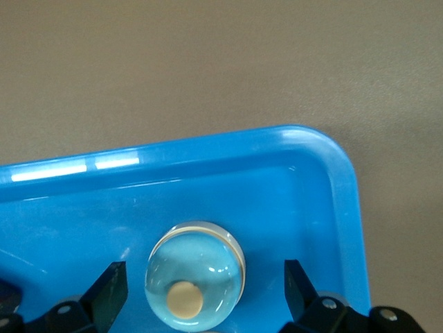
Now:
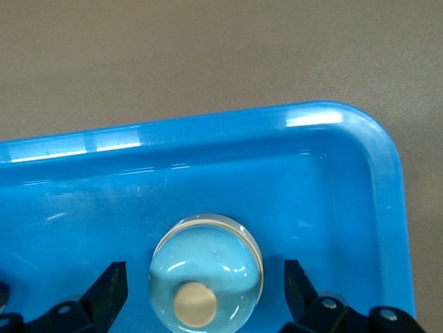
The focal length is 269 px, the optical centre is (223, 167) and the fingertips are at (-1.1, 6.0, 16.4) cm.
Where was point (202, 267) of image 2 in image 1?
[190, 268]
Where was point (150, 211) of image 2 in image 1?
[146, 219]
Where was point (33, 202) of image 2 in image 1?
[41, 214]
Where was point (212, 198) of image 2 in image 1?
[201, 207]
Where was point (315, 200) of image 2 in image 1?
[289, 206]
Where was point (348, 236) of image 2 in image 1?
[316, 236]
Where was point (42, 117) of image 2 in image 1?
[47, 138]
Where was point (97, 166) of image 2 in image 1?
[97, 182]
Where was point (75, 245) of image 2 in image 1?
[79, 251]
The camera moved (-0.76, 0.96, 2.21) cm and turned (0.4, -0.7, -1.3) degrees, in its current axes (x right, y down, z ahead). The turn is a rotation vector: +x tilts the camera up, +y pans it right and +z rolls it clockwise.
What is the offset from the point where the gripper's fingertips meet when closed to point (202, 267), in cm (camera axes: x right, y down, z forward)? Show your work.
In image 1: (190, 268)
Lens distortion: small
With the camera's turn undone = (190, 268) rotated by (-0.4, 0.7, 1.3) degrees = (191, 269)
Disparity in x = 191 - 202 = -11 px
Pixels from centre = 191 - 223 = -32 px
Depth = (focal length * move right - pixels from centre * move ahead) / disparity = (269 * (-0.76) - (-32) * 2.21) / (-11) = (-204.44 - (-70.72)) / (-11) = -133.72 / (-11) = 12.2 cm
Right of the camera = (x - centre x) * depth / focal length = (202 - 223) * 12.2 / 269 = -1.0 cm
Down from the camera = (y - centre y) * depth / focal length = (267 - 167) * 12.2 / 269 = 4.5 cm
Offset = (right, down, depth) - fingertips = (-1.0, 4.5, 12.2) - (-1.1, 6.0, 16.4) = (0.1, -1.5, -4.2) cm
Between the fingers? no
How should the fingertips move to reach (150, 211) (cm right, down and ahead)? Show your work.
In image 1: (146, 219)
Lens distortion: small
With the camera's turn undone = (146, 219) rotated by (-0.4, 0.7, 1.3) degrees = (148, 219)
Disparity in y = 219 - 211 = 8 px, too small to triangulate
Depth ~ 16.3 cm
Right of the camera = (x - centre x) * depth / focal length = (150 - 223) * 16.3 / 269 = -4.4 cm
Down from the camera = (y - centre y) * depth / focal length = (211 - 167) * 16.3 / 269 = 2.7 cm
Offset = (right, down, depth) - fingertips = (-4.4, 2.7, 16.3) - (-1.1, 6.0, 16.4) = (-3.3, -3.3, -0.1) cm
Between the fingers? no
